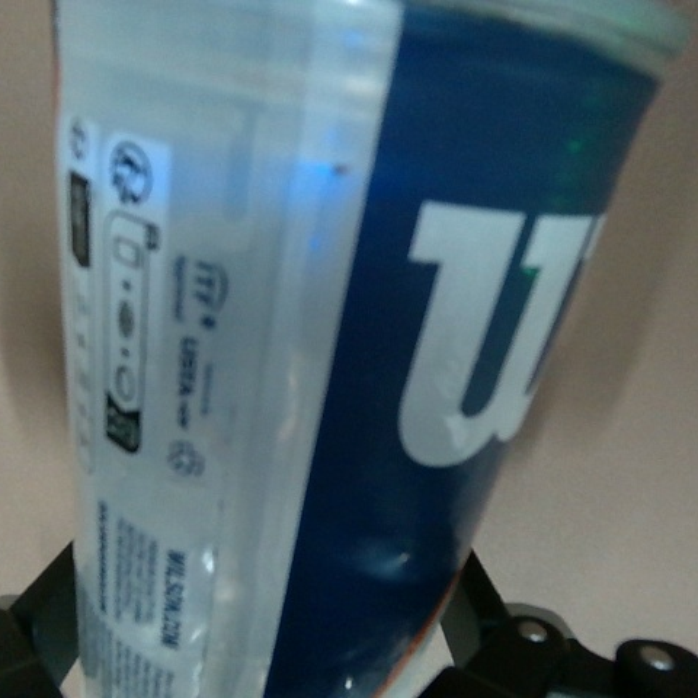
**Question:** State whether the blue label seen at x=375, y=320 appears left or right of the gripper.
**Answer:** right

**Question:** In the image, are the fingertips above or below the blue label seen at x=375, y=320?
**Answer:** below

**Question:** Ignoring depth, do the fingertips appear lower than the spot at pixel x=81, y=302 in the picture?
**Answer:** yes

